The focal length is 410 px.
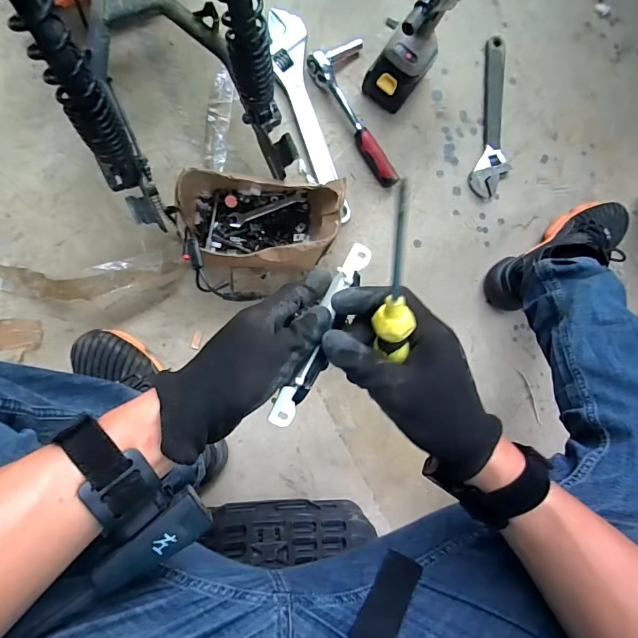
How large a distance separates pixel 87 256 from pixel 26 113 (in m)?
0.23

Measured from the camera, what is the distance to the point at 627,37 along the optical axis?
2.569ft

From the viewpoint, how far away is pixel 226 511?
2.012 ft

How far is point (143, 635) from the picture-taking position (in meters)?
0.28

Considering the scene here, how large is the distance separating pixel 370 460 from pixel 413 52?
63.7 centimetres

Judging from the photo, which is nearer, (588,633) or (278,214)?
(588,633)

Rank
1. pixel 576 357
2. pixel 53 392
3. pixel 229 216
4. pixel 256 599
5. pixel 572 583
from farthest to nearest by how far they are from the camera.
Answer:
pixel 229 216 > pixel 576 357 > pixel 53 392 > pixel 256 599 > pixel 572 583

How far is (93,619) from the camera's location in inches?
10.60

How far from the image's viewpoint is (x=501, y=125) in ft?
2.38

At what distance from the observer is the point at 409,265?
0.70 metres

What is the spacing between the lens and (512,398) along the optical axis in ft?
2.35

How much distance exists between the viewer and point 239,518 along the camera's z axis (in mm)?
584

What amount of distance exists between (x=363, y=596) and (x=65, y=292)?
19.63 inches

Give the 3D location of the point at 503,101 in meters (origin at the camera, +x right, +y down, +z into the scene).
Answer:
(0.329, -0.387, 0.737)

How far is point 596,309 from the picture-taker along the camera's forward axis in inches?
19.99

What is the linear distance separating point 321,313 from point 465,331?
18.46 inches

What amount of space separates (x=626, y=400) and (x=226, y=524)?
1.641 feet

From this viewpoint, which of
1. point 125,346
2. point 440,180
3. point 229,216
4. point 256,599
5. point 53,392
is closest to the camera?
point 256,599

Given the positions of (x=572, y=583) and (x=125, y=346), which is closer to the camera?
(x=572, y=583)

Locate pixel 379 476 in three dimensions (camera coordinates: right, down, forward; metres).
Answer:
(0.099, 0.256, 0.674)

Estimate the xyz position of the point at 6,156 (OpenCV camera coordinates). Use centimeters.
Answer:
(-45.8, -23.8, 60.7)

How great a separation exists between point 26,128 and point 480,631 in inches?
32.33

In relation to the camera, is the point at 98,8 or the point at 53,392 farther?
the point at 98,8
